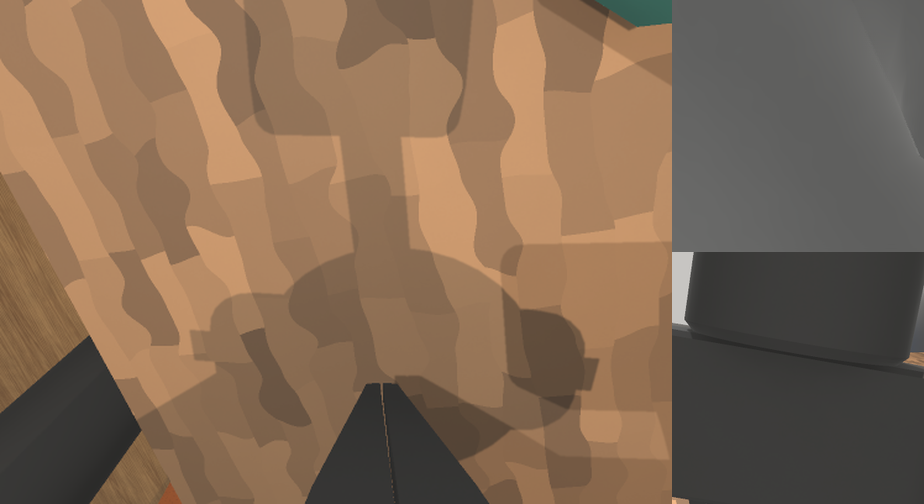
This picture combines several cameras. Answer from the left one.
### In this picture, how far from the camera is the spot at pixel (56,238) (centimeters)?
14.7

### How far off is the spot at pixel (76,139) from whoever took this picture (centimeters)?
13.0

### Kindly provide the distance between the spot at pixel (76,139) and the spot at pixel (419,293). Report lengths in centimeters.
11.4

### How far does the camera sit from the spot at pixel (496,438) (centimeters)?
15.4

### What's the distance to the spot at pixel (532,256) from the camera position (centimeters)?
12.2

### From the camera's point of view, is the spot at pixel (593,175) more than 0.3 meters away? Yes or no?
No

